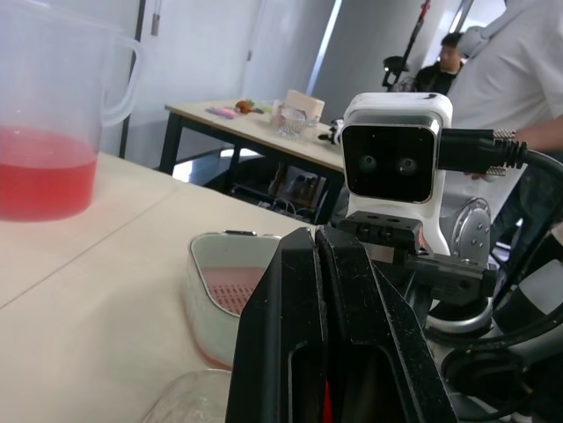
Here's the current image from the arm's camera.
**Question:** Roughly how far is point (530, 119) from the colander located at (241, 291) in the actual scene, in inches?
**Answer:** roughly 38.8 inches

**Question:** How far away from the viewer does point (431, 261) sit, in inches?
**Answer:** roughly 5.9 inches

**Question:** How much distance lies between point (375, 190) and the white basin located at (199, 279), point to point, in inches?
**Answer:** roughly 8.5 inches

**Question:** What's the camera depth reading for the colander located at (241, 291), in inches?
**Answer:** roughly 16.2 inches

